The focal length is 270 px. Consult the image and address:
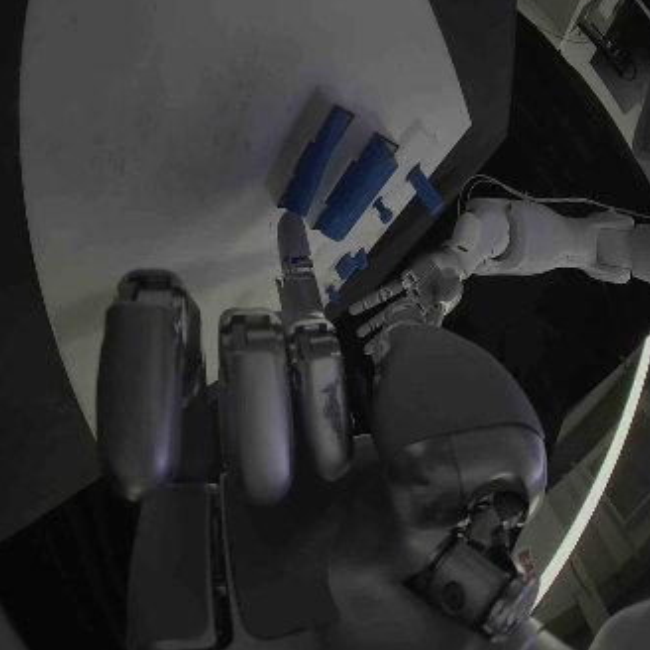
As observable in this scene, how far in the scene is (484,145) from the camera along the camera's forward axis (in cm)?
42.3

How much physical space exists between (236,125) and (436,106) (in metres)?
0.18

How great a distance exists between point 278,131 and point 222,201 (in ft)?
0.13

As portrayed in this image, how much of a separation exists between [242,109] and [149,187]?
0.154ft

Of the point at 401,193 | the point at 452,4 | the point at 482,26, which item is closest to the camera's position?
the point at 452,4

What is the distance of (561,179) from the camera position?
2.751 feet

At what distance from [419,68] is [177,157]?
156mm

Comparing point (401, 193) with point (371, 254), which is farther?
point (371, 254)

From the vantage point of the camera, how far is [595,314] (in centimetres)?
77.3

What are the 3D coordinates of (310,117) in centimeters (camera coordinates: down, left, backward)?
(-8.5, 1.0, -12.1)

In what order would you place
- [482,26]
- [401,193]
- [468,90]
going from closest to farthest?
[482,26] < [468,90] < [401,193]

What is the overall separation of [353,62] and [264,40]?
54 mm

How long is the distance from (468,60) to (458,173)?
32.1 centimetres

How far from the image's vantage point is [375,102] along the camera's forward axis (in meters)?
0.14

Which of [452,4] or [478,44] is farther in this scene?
[478,44]

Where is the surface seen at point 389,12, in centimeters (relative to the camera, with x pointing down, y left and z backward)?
(-12.2, -2.8, -9.0)

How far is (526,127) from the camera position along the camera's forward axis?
878 millimetres

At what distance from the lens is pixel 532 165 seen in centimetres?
91.5

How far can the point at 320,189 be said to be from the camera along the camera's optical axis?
15.5 cm

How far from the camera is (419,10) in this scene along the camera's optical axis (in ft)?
0.32

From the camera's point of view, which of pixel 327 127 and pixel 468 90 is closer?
pixel 327 127

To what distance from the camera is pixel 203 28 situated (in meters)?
0.06

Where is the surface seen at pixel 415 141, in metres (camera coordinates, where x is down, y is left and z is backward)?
(-0.129, -0.078, -0.202)
